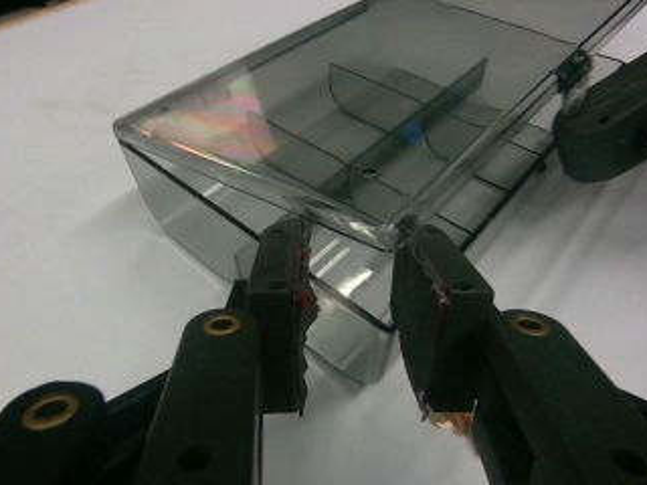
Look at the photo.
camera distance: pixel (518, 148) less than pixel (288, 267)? no
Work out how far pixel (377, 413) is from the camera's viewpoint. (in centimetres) 14
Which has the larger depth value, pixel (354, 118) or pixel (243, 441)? pixel (354, 118)
